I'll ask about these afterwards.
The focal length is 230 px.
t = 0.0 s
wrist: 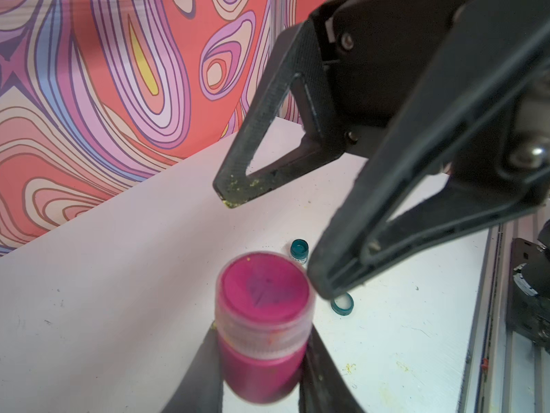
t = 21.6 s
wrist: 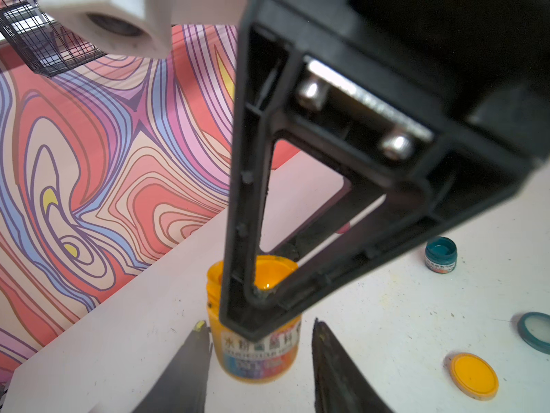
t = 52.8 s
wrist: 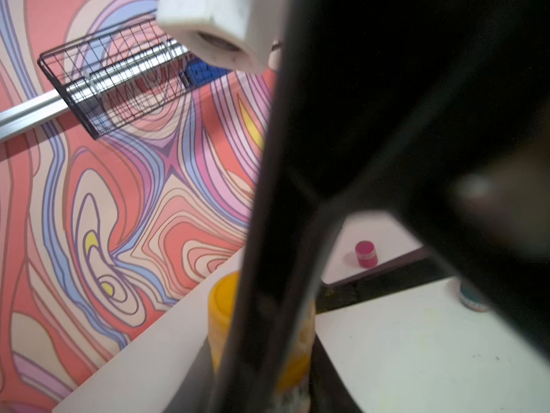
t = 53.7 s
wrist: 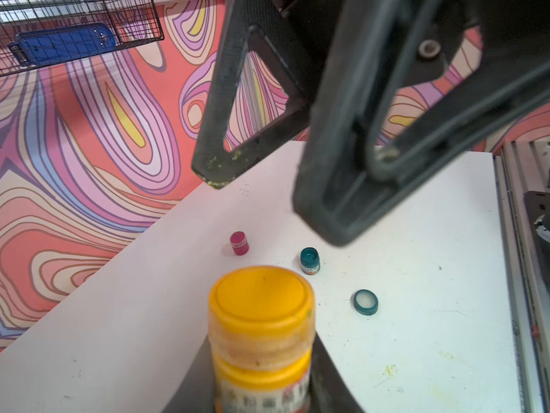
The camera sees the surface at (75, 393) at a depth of 32.3 centimeters.
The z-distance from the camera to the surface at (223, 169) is 9.6 centimeters.
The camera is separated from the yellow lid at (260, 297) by 6.9 centimeters.
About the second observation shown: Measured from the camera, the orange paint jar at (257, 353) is 7.9 centimeters away.
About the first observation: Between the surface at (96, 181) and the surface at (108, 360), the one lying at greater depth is the surface at (96, 181).
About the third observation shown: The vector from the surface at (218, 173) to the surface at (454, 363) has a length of 51.5 centimeters.
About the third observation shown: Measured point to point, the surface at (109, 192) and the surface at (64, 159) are 9.1 centimeters apart.
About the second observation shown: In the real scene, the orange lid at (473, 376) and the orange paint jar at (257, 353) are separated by 26.6 centimeters, point to point.
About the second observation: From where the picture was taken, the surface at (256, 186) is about 6.1 centimeters away.
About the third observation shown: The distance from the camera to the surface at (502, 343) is 28.9 centimeters.
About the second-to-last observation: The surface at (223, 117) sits 55.3 centimeters from the camera.
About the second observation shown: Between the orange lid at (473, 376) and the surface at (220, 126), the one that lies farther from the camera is the surface at (220, 126).
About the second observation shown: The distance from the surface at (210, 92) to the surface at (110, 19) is 50.1 centimeters.
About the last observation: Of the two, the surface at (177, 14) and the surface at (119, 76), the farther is the surface at (177, 14).
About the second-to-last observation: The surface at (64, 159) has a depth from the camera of 39.9 centimeters.
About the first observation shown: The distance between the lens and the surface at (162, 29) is 50.7 centimeters.
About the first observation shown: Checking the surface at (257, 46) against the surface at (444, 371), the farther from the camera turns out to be the surface at (257, 46).
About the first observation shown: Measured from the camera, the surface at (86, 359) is 30.5 centimeters away.
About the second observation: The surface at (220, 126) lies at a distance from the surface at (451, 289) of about 52.0 centimeters.
